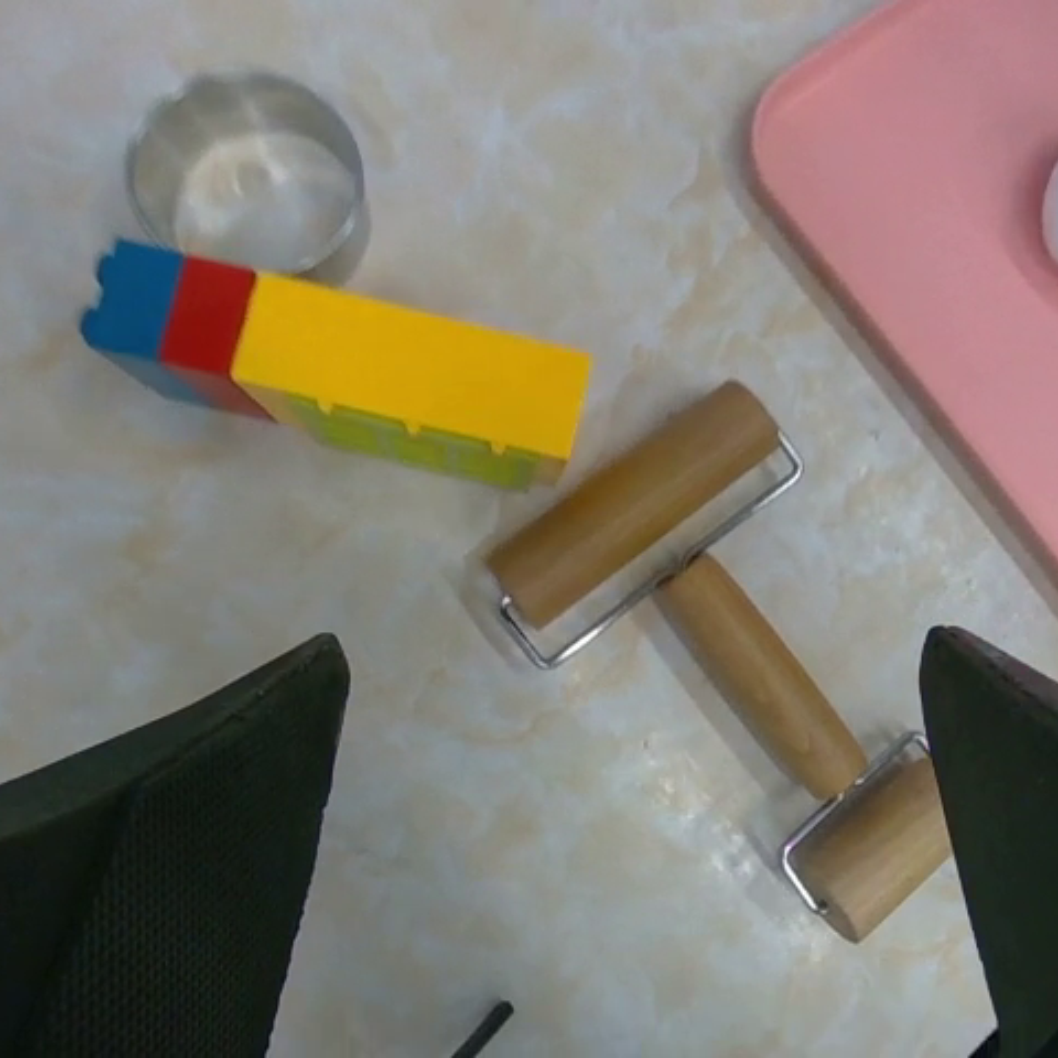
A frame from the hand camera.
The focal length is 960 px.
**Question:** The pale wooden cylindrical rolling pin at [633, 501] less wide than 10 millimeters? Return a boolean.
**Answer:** False

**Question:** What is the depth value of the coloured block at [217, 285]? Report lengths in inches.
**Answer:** 10.3 inches

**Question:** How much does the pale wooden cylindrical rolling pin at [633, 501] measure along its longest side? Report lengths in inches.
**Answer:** 4.1 inches

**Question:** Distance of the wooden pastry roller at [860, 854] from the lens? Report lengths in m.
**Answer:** 0.307 meters

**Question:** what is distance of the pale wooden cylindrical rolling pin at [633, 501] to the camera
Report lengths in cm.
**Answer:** 31.1 centimeters

